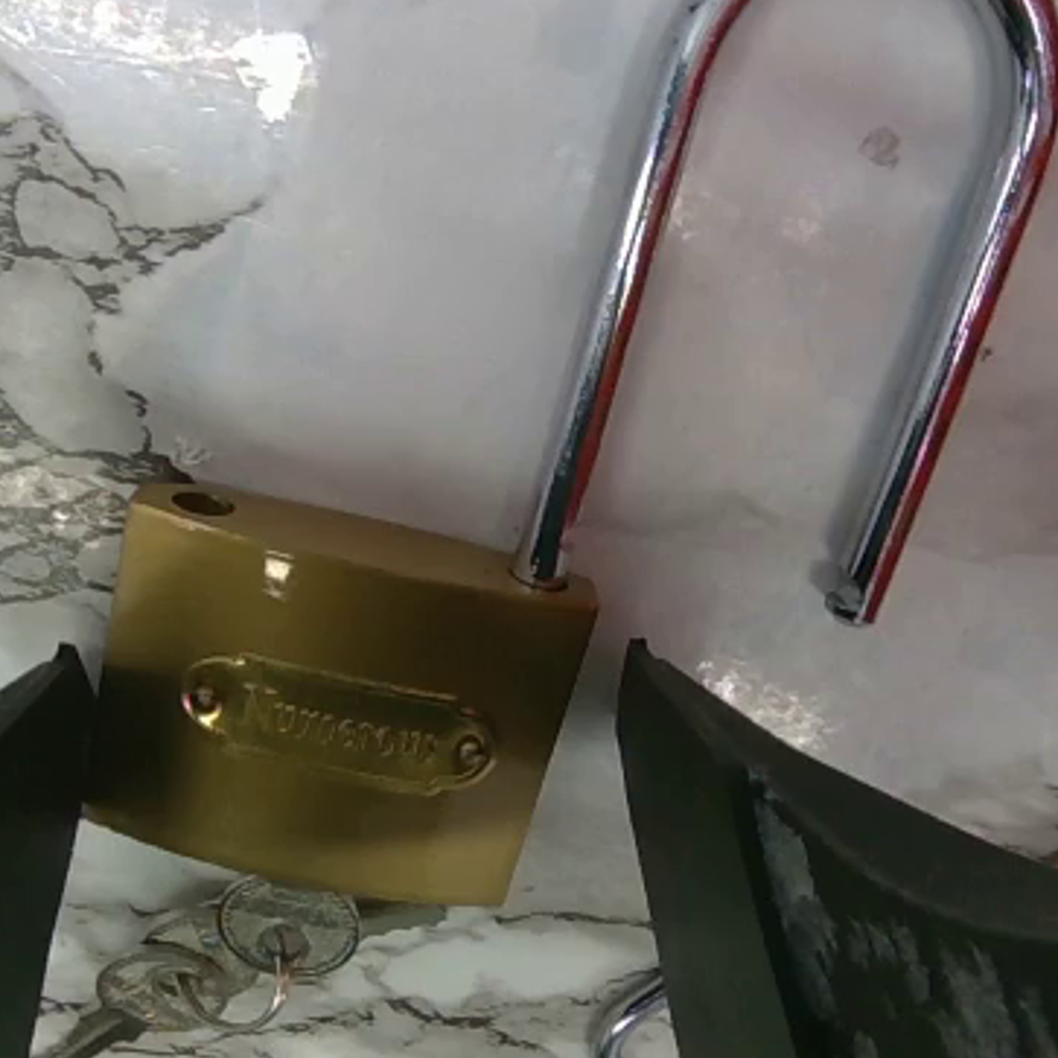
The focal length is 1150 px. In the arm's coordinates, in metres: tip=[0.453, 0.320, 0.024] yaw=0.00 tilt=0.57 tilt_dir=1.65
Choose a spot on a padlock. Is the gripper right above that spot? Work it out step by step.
Padlock: pixel (336, 689)
Going straight down, the gripper lands at: (351, 688)
Offset right in the image ~ -0.001 m
Offset up in the image ~ 0.006 m
Image right, in the arm's axes = (cos(yaw), sin(yaw)) = (cos(0.00), sin(0.00)) = (1.000, 0.000)
Image up, in the arm's axes = (-sin(yaw), cos(yaw)) = (0.000, 1.000)
Move = offset right * image right + offset up * image up = -0.001 * (1.000, 0.000) + 0.006 * (0.000, 1.000) = (-0.001, 0.006) m
Goal = tip + move = (0.453, 0.320) + (-0.001, 0.006) = (0.452, 0.326) m
Length of the move = sqrt((-0.001)**2 + 0.006**2) = 0.006 m
Lined up (within 0.02 m)? 0.006 < 0.02, so yes
